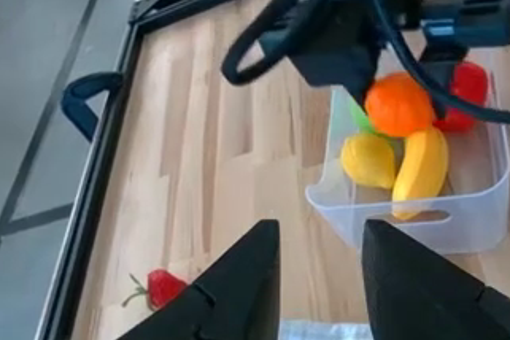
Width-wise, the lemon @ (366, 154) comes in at 4.2 centimetres.
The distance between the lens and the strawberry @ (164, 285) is 44.5 centimetres.
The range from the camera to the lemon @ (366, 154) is 41.2 centimetres.
